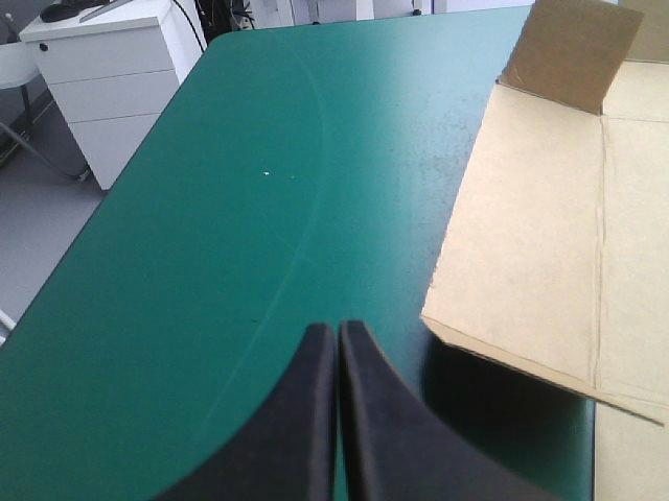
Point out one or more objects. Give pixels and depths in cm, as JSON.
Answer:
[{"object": "teal-green cover", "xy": [261, 209], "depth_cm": 43.1}]

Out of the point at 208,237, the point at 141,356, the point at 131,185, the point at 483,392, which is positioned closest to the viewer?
the point at 483,392

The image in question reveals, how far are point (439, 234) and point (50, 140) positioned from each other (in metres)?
2.34

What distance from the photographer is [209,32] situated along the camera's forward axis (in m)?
2.15

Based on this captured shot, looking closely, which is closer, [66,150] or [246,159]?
[246,159]

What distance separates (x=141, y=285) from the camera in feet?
1.25

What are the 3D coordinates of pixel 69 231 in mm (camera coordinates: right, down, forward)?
(-893, 22, 1787)

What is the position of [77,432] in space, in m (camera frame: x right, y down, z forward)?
(-0.146, 0.120, 0.301)

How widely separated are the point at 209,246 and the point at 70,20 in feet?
4.67

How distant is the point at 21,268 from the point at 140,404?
162.9cm

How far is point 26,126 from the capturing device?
235.7 centimetres

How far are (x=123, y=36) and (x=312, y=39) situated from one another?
1.03 metres

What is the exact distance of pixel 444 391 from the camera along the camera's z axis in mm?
290

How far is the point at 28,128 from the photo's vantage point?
7.715 feet

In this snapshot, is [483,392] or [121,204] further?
[121,204]

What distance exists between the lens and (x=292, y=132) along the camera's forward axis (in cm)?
51.4

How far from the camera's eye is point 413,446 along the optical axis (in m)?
0.07

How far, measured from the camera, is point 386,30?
67.0 centimetres
